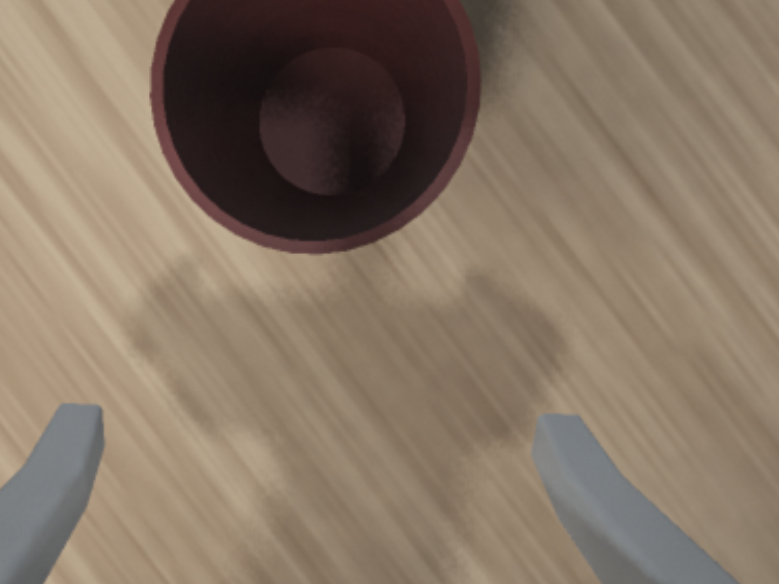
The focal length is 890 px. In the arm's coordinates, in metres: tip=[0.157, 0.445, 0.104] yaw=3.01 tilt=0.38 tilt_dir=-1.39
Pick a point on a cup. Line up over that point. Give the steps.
Cup: at (314, 86)
Where the gripper would land: (347, 322)
Gap right in the image ≈ -0.013 m
Gap up in the image ≈ 0.076 m
Image right, in the arm's axes = (cos(yaw), sin(yaw)) = (cos(3.01), sin(3.01)) = (-0.991, 0.131)
Image up, in the arm's axes = (-sin(yaw), cos(yaw)) = (-0.131, -0.991)
Move = gap right × image right + gap up × image up = -0.013 × (-0.991, 0.131) + 0.076 × (-0.131, -0.991) = (0.003, -0.077) m
Target = tip + move = (0.157, 0.445) + (0.003, -0.077) = (0.160, 0.368) m
Length of the move = √(0.003² + (-0.077)²) = 0.077 m
Lined up before the move (within 0.02 m)? 0.077 ≥ 0.02, so no
